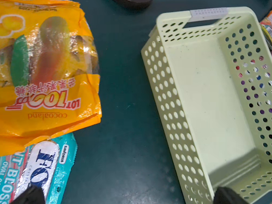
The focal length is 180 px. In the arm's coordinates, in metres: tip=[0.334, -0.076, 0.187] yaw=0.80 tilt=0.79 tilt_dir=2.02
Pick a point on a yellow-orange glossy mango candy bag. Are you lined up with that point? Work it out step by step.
Yellow-orange glossy mango candy bag: at (33, 72)
Going straight down, the gripper lands at: (87, 166)
Offset right in the picture ≈ -0.076 m
Offset up in the picture ≈ 0.104 m
Picture right, in the arm's axes = (cos(yaw), sin(yaw)) = (cos(0.80), sin(0.80)) = (0.697, 0.717)
Picture up, in the arm's axes = (-sin(yaw), cos(yaw)) = (-0.717, 0.697)
Move = offset right × picture right + offset up × picture up = -0.076 × (0.697, 0.717) + 0.104 × (-0.717, 0.697) = (-0.128, 0.018) m
Target = tip + move = (0.334, -0.076) + (-0.128, 0.018) = (0.206, -0.058) m
Length of the move = √((-0.128)² + 0.018²) = 0.129 m
Lined up (within 0.02 m)? 0.129 ≥ 0.02, so no
